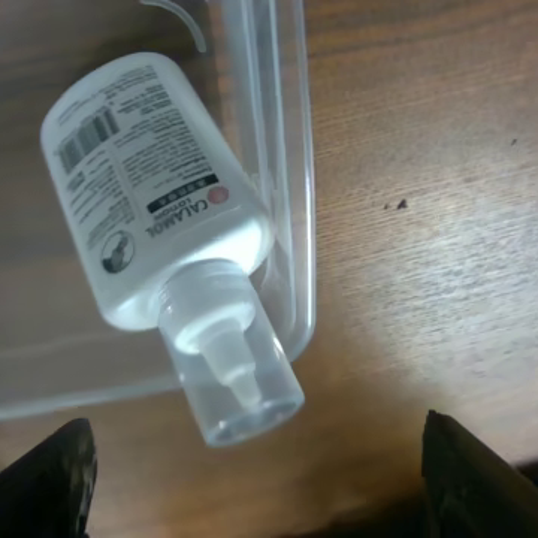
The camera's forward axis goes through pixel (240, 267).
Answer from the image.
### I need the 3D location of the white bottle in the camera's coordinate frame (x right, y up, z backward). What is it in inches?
[-0.9, 0.6, -5.7]

